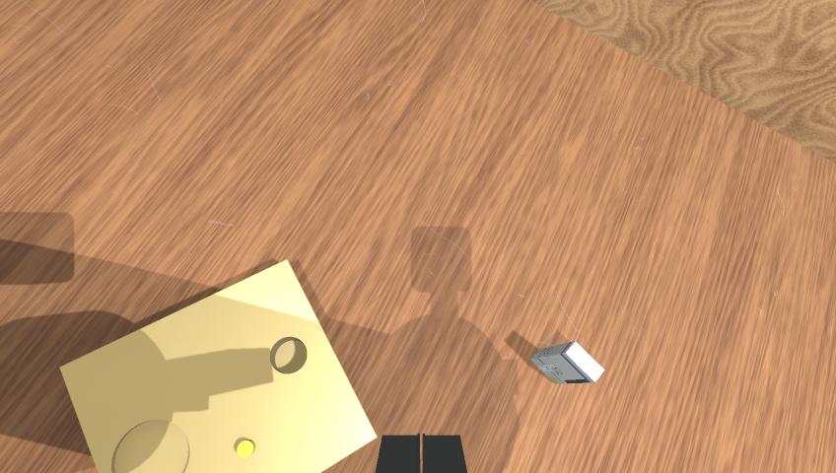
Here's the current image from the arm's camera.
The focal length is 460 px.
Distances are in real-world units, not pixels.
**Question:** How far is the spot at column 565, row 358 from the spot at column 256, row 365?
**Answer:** 19.4 cm

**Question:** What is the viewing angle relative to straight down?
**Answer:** 20 degrees

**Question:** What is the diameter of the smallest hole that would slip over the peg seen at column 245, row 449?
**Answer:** 0.9 cm

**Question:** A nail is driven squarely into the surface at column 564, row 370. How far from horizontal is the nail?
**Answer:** 0 degrees

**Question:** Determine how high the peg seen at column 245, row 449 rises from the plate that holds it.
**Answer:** 0.7 cm

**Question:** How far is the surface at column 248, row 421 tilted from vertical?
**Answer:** 90 degrees

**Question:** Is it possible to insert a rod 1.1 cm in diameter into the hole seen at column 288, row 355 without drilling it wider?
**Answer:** yes

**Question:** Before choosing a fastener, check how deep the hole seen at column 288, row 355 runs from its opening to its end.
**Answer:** 2.2 cm

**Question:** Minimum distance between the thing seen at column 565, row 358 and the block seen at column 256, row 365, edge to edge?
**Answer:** 12.4 cm

